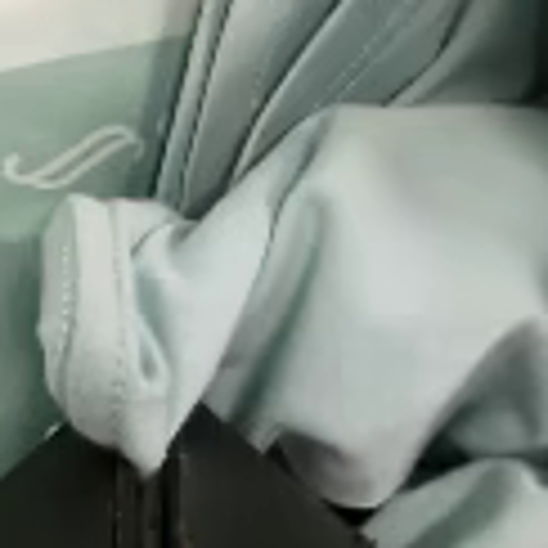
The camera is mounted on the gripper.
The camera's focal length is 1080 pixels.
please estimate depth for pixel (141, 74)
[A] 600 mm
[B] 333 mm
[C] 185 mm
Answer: [C]
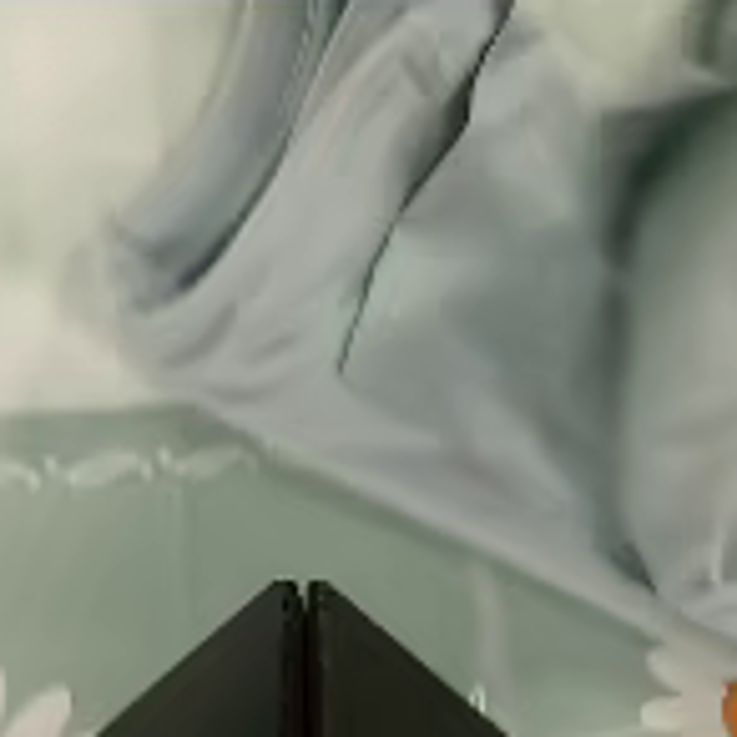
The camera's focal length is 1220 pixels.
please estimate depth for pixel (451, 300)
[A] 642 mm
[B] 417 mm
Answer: [B]
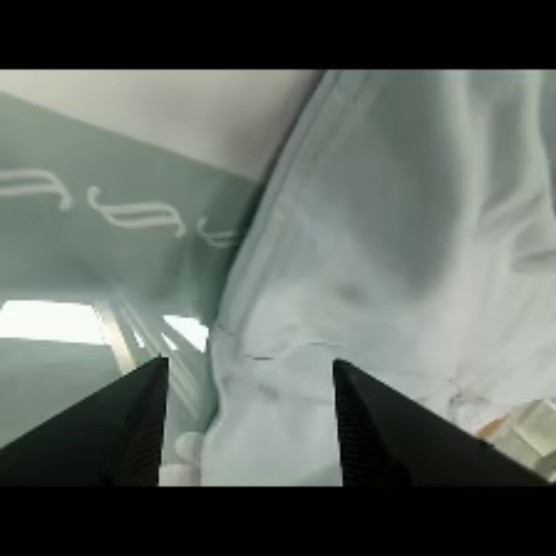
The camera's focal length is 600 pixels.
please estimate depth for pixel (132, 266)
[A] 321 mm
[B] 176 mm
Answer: [B]
